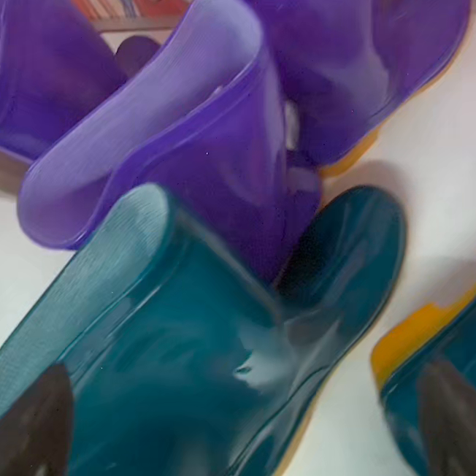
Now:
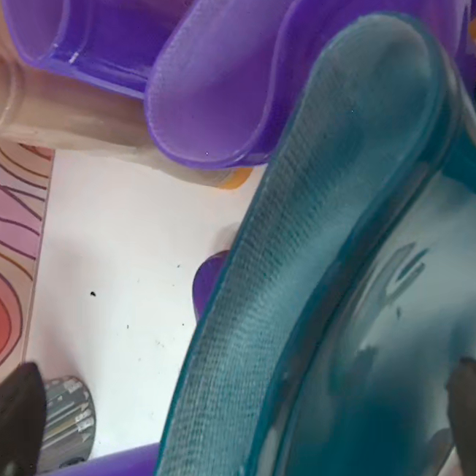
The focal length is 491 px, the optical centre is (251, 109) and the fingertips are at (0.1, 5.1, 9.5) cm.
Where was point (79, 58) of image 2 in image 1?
out of view
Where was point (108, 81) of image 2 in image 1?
[13, 151]
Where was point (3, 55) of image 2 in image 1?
out of view
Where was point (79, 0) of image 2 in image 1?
[3, 91]
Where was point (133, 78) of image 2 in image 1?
[34, 152]
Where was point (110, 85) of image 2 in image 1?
[14, 154]
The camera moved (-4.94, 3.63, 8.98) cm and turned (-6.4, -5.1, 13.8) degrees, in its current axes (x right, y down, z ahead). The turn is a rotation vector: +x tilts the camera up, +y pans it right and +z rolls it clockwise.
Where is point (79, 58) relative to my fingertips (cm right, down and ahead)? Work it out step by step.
Same point in image 1: out of view, so can't triangulate
Estimated depth ~ 23.4 cm
Right of the camera = (x - centre x) * depth / focal length = (79 - 251) * 23.4 / 491 = -8.2 cm
Down from the camera = (y - centre y) * depth / focal length = (58 - 109) * 23.4 / 491 = -2.4 cm
From the fingertips = (right, down, depth) - fingertips = (-8.2, -2.4, 23.4) - (0.1, 5.1, 9.5) = (-8.3, -7.5, 13.9) cm
Between the fingers? no
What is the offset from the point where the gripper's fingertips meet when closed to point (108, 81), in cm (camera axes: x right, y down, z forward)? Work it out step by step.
Same point in image 1: (13, 151)
Lens distortion: small, but non-square pixels can throw off triangulation
Estimated depth ~ 25.8 cm
Right of the camera = (x - centre x) * depth / focal length = (108 - 251) * 25.8 / 491 = -7.5 cm
Down from the camera = (y - centre y) * depth / focal length = (81 - 109) * 25.8 / 491 = -1.5 cm
From the fingertips = (right, down, depth) - fingertips = (-7.5, -1.5, 25.8) - (0.1, 5.1, 9.5) = (-7.6, -6.6, 16.3) cm
Between the fingers? no
